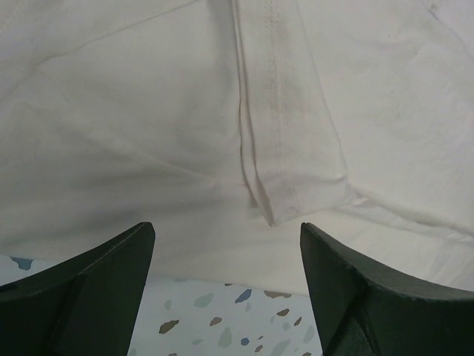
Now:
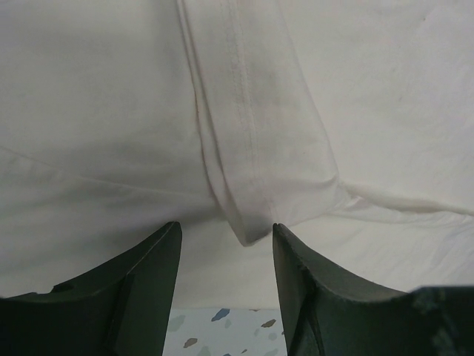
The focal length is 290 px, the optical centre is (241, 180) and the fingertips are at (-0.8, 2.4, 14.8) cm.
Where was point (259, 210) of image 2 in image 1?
[285, 195]
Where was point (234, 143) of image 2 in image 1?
[266, 141]
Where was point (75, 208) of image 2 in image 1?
[145, 184]
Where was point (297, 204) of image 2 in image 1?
[315, 193]
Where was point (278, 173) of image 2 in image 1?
[299, 168]
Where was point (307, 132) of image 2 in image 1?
[324, 135]
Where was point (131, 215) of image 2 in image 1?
[183, 194]
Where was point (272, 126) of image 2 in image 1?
[297, 128]
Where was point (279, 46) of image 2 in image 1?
[306, 67]
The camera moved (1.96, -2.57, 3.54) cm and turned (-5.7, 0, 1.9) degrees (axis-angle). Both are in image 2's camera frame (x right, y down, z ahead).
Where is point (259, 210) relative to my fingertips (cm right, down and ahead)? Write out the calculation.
In image 1: (285, 195)
Lens distortion: small
Without the rotation = (285, 195) rotated by (5.7, 0, -1.9) degrees = (285, 165)
Parallax in y = 165 − 210 = -45 px
Pixels from centre = 165 − 180 = -15 px
Depth = (focal length × move down − pixels from centre × move ahead) ÷ parallax = (290 × (-2.57) − (-15) × 3.54) ÷ (-45) = (-745.3 − (-53.1)) ÷ (-45) = -692.2 ÷ (-45) = 15.4 cm
Right of the camera = (x − centre x) × depth ÷ focal length = (259 − 241) × 15.4 ÷ 290 = 1.0 cm
Down from the camera = (y − centre y) × depth ÷ focal length = (210 − 180) × 15.4 ÷ 290 = 1.6 cm
From the fingertips = (right, down, depth) − fingertips = (1.0, 1.6, 15.4) − (-0.8, 2.4, 14.8) = (1.8, -0.8, 0.6) cm
Between the fingers? maybe
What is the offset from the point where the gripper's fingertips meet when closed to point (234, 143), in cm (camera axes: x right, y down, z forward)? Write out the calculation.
In image 1: (266, 141)
Lens distortion: small
Without the rotation = (266, 141) rotated by (5.7, 0, -1.9) degrees = (265, 110)
Parallax in y = 110 − 143 = -33 px
Pixels from centre = 110 − 180 = -70 px
Depth = (focal length × move down − pixels from centre × move ahead) ÷ parallax = (290 × (-2.57) − (-70) × 3.54) ÷ (-33) = (-745.3 − (-247.8)) ÷ (-33) = -497.5 ÷ (-33) = 15.1 cm
Right of the camera = (x − centre x) × depth ÷ focal length = (234 − 241) × 15.1 ÷ 290 = -0.4 cm
Down from the camera = (y − centre y) × depth ÷ focal length = (143 − 180) × 15.1 ÷ 290 = -1.9 cm
From the fingertips = (right, down, depth) − fingertips = (-0.4, -1.9, 15.1) − (-0.8, 2.4, 14.8) = (0.4, -4.3, 0.3) cm
Between the fingers? no
